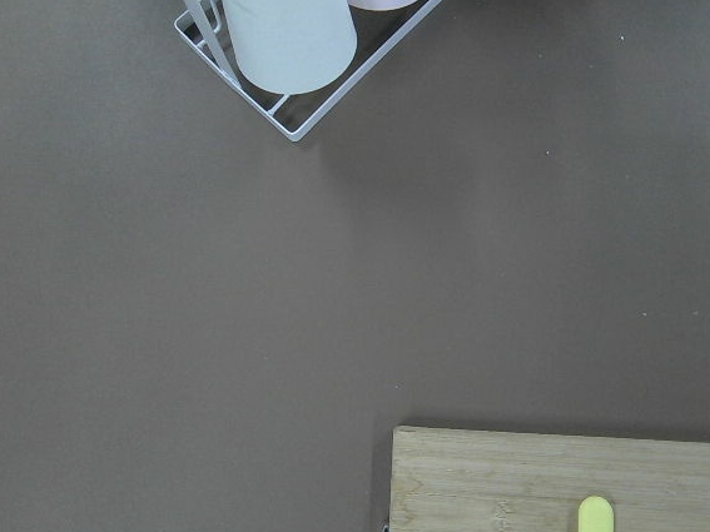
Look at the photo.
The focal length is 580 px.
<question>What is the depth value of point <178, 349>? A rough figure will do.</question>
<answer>16 inches</answer>
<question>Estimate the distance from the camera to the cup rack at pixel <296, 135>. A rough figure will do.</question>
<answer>17 inches</answer>
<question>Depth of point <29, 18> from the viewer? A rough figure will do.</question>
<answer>18 inches</answer>
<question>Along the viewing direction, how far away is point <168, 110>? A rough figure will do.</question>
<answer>18 inches</answer>
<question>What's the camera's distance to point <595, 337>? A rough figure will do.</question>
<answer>16 inches</answer>
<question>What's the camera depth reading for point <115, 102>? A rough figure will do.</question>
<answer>18 inches</answer>
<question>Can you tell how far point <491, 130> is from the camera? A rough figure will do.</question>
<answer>17 inches</answer>
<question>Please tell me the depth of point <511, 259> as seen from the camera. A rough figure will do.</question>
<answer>16 inches</answer>
